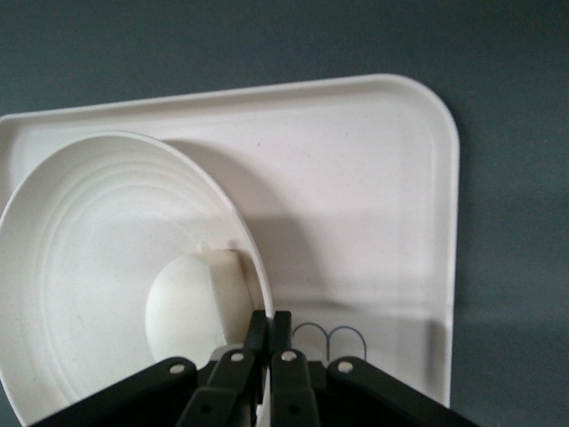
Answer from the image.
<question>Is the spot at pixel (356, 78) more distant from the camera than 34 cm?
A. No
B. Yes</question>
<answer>A. No</answer>
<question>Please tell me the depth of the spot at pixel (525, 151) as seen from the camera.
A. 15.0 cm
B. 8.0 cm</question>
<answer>A. 15.0 cm</answer>
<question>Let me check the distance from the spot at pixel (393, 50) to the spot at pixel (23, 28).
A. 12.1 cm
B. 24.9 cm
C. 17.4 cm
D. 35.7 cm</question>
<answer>B. 24.9 cm</answer>
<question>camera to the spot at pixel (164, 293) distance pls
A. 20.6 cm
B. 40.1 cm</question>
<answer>A. 20.6 cm</answer>
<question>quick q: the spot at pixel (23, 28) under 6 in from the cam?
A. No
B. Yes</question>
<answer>A. No</answer>
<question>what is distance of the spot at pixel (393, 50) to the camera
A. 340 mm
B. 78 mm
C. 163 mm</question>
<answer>C. 163 mm</answer>
